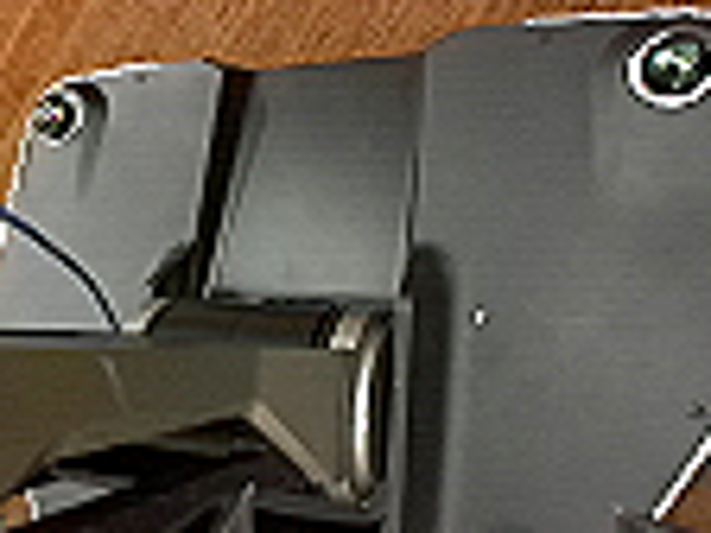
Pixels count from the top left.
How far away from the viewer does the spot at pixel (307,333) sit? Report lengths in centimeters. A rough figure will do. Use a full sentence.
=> The distance between the lens and the spot at pixel (307,333) is 34 centimeters.
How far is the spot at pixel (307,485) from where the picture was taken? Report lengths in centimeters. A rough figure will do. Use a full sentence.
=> In camera coordinates, the spot at pixel (307,485) has a depth of 32 centimeters.
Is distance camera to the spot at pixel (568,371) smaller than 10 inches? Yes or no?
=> No.
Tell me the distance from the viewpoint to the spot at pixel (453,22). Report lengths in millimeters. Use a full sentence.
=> Along the camera's viewing axis, the spot at pixel (453,22) is 718 millimeters out.
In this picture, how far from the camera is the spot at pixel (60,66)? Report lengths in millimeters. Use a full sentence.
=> In camera coordinates, the spot at pixel (60,66) has a depth of 892 millimeters.
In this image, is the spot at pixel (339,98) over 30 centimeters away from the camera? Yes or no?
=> Yes.
